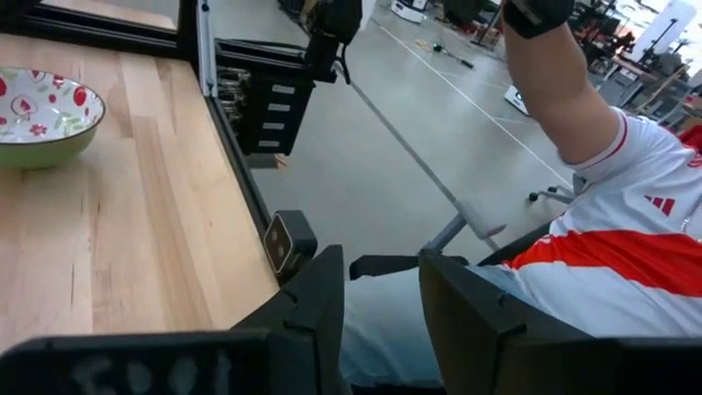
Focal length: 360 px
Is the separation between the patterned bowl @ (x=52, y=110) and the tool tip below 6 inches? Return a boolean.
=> False
